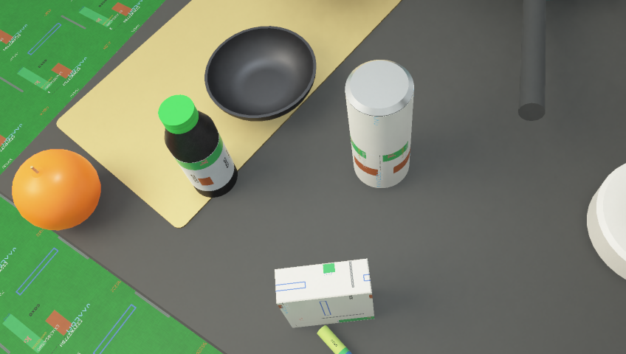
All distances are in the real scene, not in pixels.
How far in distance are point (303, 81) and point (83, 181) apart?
0.776ft

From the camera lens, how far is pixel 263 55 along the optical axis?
63.2 cm

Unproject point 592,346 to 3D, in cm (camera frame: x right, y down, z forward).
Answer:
(22.5, 13.7, 47.0)

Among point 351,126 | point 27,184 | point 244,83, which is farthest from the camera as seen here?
point 244,83

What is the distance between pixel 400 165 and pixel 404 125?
6.5 centimetres

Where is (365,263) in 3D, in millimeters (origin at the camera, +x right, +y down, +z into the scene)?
(40, 65, 438)

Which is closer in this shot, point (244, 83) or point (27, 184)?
point (27, 184)

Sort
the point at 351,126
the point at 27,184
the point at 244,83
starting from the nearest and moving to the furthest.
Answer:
the point at 351,126 → the point at 27,184 → the point at 244,83

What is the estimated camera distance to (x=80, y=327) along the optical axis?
1493 mm

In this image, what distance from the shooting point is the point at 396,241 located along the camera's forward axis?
530 mm

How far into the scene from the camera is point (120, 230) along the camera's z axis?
1.863 feet

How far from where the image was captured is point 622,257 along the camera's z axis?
468 mm

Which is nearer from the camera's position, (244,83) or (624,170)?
(624,170)

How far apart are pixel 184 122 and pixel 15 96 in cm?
165.3

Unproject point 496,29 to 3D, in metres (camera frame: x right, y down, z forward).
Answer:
(0.196, -0.158, 0.625)

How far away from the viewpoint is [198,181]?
1.765ft

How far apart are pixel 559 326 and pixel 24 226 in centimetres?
154.8

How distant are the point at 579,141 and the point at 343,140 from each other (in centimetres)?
22.4

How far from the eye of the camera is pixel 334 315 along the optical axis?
478 millimetres

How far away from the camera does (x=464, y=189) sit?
54.5 cm

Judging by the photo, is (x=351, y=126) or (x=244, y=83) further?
(x=244, y=83)

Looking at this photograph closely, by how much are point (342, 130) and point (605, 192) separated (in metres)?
0.245

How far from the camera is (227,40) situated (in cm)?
61.5
